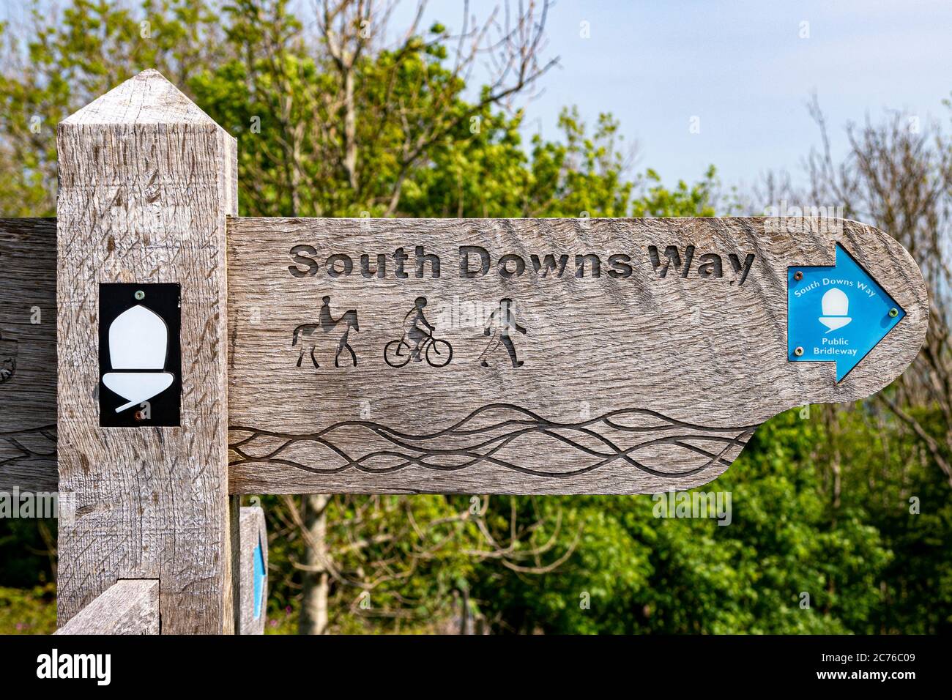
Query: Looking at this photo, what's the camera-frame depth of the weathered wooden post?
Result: Around 103.7cm
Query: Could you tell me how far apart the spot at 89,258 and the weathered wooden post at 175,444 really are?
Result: Around 16.5cm
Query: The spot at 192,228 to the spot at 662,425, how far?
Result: Around 41.9cm
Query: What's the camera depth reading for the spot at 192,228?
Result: Around 103.8cm
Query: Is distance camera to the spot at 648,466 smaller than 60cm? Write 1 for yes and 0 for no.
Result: 0
